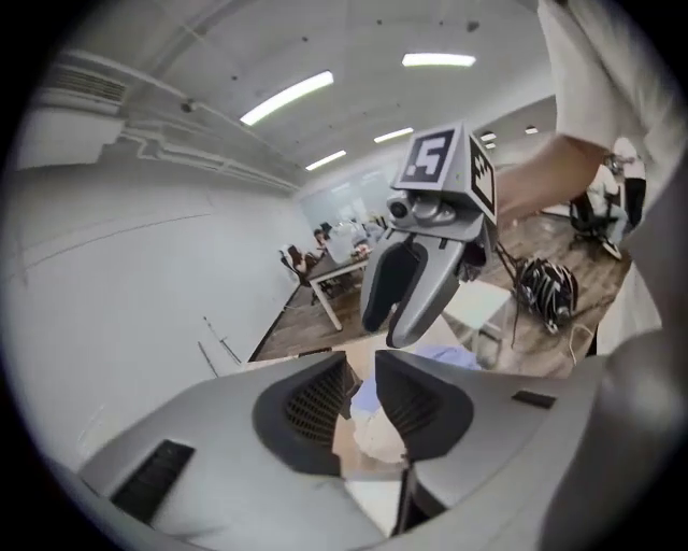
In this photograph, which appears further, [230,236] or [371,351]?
[230,236]

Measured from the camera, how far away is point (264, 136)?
7.905 ft

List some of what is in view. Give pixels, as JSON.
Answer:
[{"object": "helmet", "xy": [548, 290]}, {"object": "garment", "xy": [380, 437]}]

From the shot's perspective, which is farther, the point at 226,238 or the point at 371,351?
the point at 226,238

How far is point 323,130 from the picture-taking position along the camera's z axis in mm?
3167

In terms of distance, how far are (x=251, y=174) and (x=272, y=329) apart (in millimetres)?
2736

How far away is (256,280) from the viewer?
239.3 centimetres

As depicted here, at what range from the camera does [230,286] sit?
1.89m

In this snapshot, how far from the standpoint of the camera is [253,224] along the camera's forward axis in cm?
269.4

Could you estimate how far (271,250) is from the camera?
9.912ft

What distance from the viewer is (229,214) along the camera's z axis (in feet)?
7.13

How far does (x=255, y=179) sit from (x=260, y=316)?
2.53m

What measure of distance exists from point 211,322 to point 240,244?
4.285 feet

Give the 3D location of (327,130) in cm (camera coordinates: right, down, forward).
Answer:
(-61.7, -349.9, 322.3)

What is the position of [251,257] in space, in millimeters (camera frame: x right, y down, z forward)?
(-1668, -260, 2427)

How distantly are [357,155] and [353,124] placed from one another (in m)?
0.92

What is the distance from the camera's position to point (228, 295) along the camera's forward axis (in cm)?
181.7

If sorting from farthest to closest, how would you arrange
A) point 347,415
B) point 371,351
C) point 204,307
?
point 204,307
point 371,351
point 347,415
